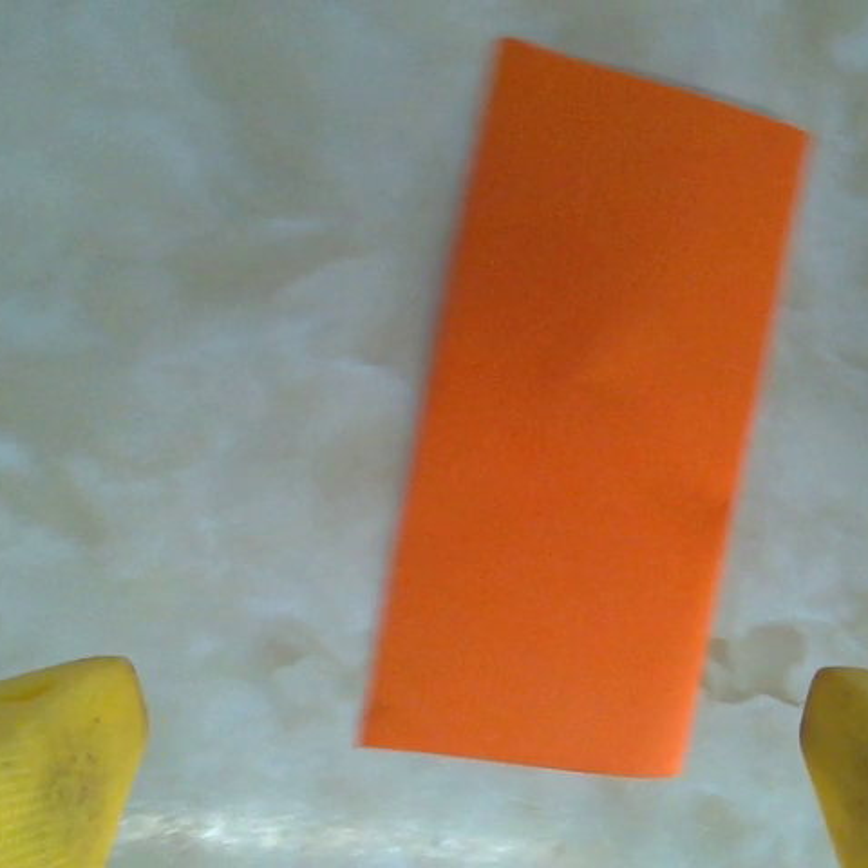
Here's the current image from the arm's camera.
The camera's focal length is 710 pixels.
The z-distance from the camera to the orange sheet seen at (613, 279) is 0.21 meters.
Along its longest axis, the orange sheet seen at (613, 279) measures 0.20 meters.
